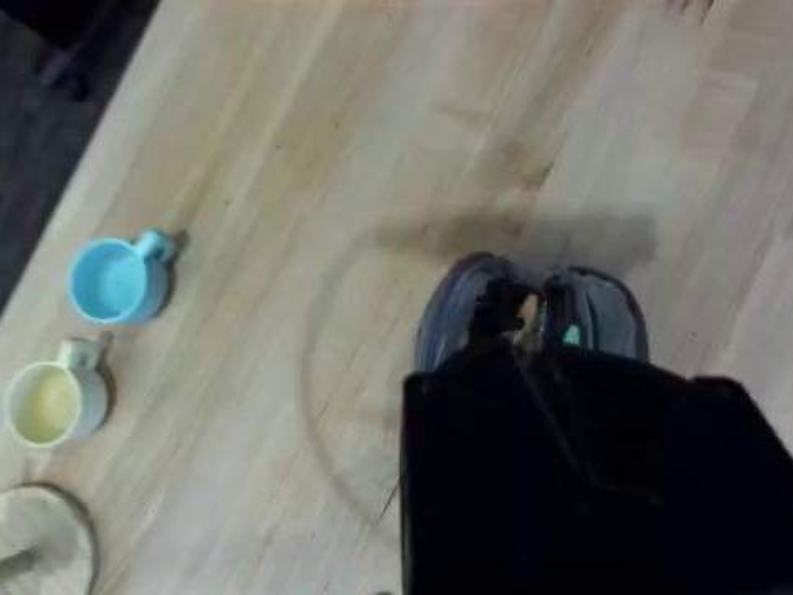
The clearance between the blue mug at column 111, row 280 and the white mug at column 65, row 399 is 1.3 centimetres.
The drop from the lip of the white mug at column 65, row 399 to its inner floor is 2.9 centimetres.
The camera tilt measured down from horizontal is 79°.
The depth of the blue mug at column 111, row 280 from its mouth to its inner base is 2.8 centimetres.
